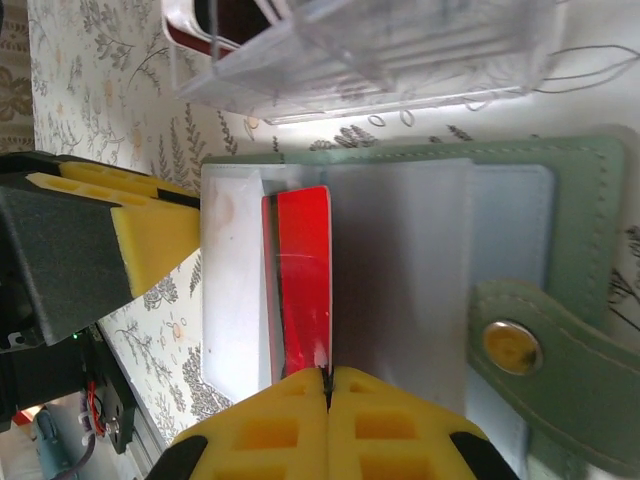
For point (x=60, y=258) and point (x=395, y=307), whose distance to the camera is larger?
Point (x=60, y=258) is further away.

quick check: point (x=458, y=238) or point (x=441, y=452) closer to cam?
The closer one is point (x=441, y=452).

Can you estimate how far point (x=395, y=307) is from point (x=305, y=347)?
Straight line: 1.0 inches.

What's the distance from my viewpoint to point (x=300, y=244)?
Around 3.8 inches.

